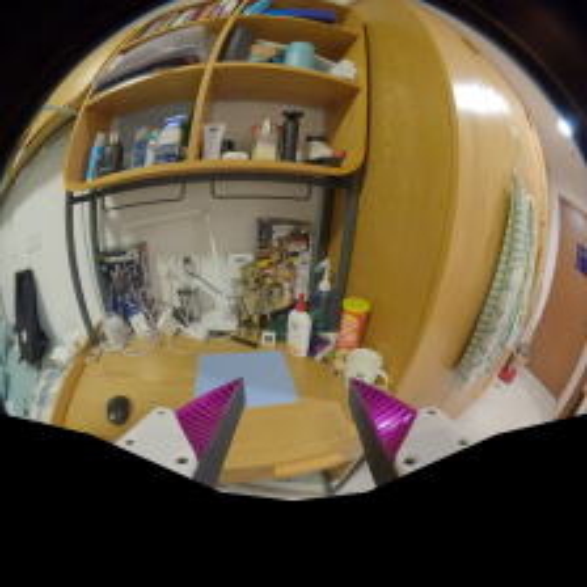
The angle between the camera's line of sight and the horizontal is 26°.
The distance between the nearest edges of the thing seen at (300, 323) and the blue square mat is 32 mm.
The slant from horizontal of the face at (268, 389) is 0°.
